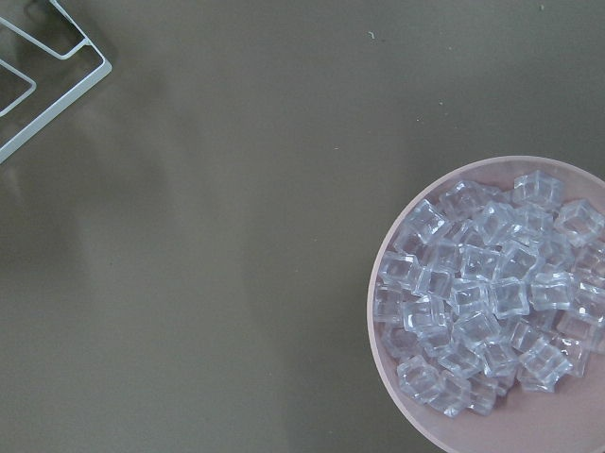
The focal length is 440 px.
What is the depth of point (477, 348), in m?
0.32
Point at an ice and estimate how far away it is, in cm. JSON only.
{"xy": [536, 188], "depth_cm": 30.0}
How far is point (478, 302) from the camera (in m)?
0.32
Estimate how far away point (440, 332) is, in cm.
31.5
